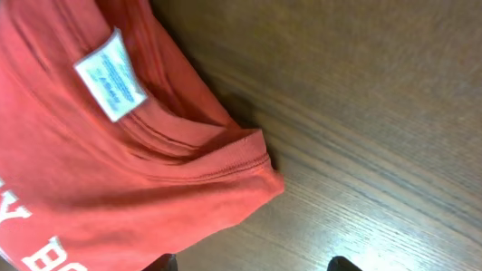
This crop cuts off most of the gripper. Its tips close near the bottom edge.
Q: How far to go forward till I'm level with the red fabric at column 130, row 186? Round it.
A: 0.10 metres
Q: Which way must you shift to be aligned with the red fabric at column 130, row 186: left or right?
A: left
